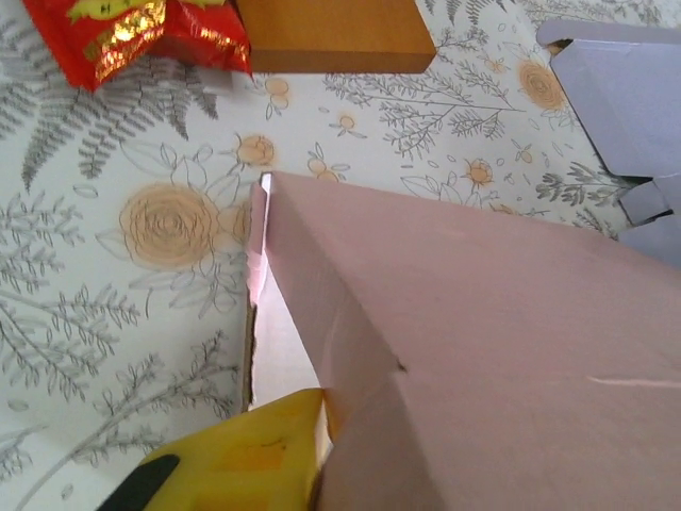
gripper approach offset of the red snack packet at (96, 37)	12.0 centimeters
the paper box at (618, 71) in-plane gripper correction	Right: 23.2 centimeters, up: 6.1 centimeters
the sheet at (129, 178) left/right from fingers	Left: 9.7 centimeters
pre-approach fingertip alignment for the red snack packet	Left: 10.4 centimeters, up: 7.9 centimeters
the paper box at (618, 71) along-axis offset from fingertips	31.5 centimeters
